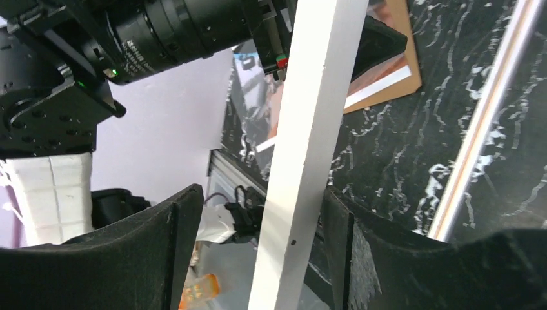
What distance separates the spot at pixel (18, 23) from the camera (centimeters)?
Roughly 14.8 cm from the viewpoint.
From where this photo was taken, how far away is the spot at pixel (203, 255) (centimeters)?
The depth is 101.0 cm.
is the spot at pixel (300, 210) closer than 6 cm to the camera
no
